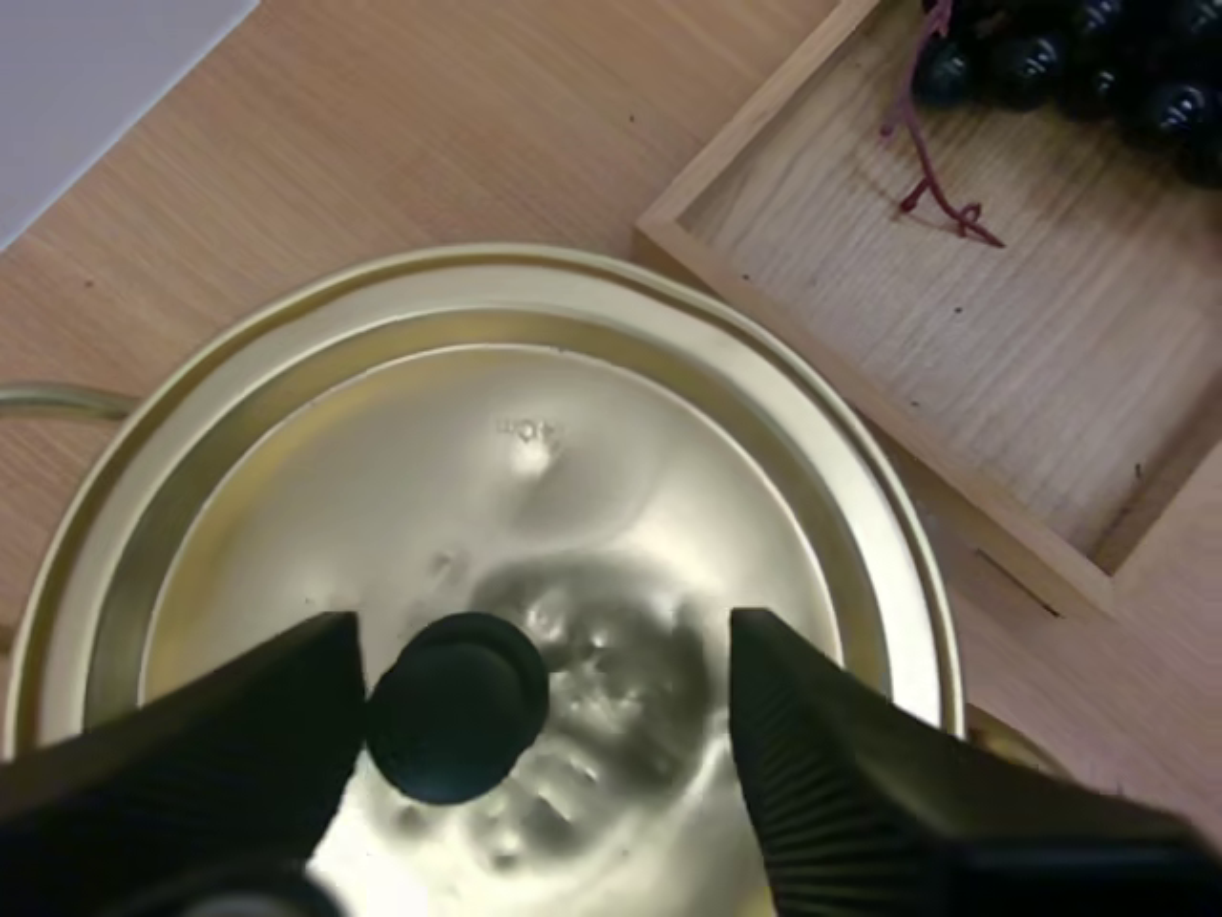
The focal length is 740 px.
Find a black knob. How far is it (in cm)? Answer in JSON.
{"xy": [457, 703], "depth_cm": 10.8}
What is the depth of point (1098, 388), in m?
0.21
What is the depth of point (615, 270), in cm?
14.4
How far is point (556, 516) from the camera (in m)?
0.14
